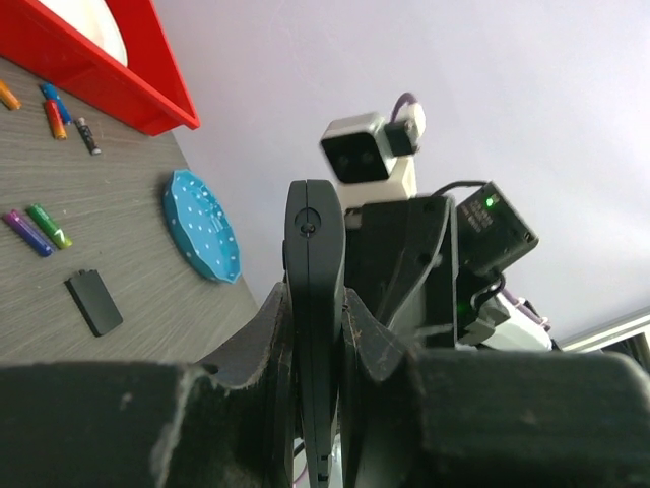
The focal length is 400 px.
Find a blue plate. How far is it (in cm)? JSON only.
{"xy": [201, 233], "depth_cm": 63.2}
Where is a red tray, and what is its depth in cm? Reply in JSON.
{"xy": [145, 96], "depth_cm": 48.4}
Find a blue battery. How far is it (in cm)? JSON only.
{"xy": [48, 88], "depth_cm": 41.0}
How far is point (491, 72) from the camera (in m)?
0.720
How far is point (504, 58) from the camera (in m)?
0.714
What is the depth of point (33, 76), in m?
0.405
